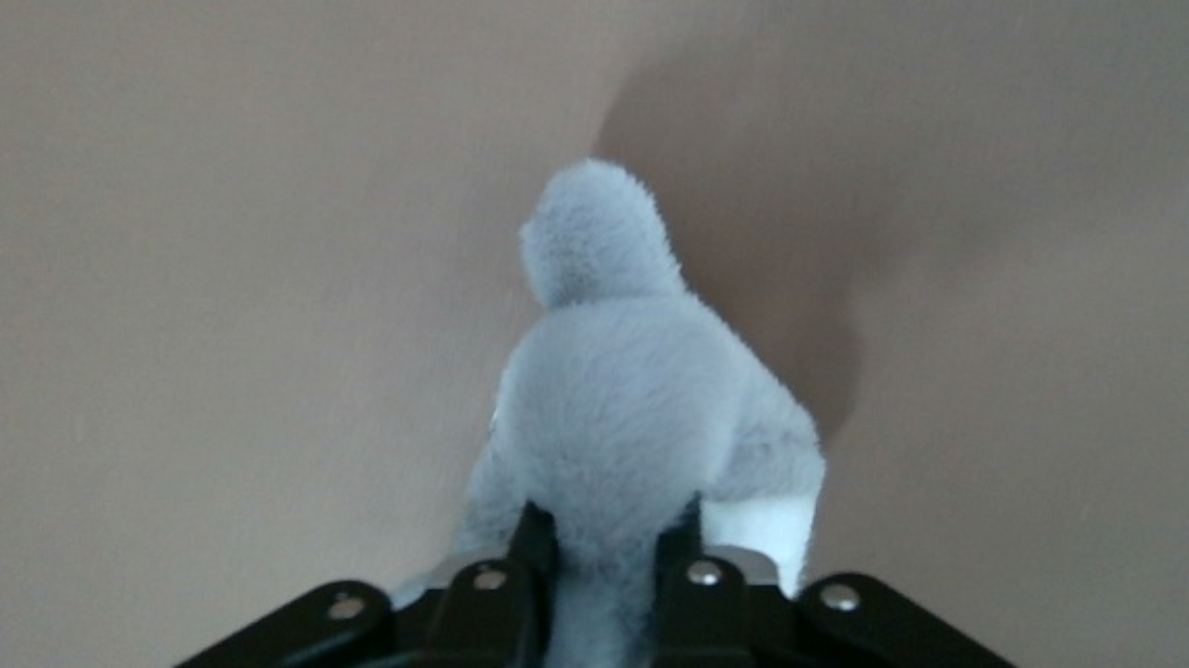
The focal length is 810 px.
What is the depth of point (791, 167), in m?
0.195
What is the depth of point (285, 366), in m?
0.227
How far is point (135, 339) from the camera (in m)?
0.231
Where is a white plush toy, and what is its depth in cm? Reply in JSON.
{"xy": [638, 407], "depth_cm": 13.5}
